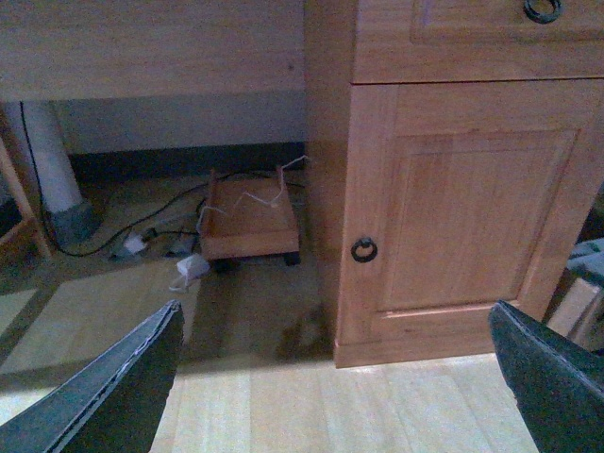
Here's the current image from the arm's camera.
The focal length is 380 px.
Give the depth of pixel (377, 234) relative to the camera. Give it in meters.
0.567 meters

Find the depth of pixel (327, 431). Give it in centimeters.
62.4 centimeters

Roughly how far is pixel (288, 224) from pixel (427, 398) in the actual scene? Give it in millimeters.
655 millimeters

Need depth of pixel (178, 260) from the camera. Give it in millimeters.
1119 millimeters

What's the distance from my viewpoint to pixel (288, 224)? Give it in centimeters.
117.6 centimeters

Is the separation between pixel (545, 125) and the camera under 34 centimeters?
no

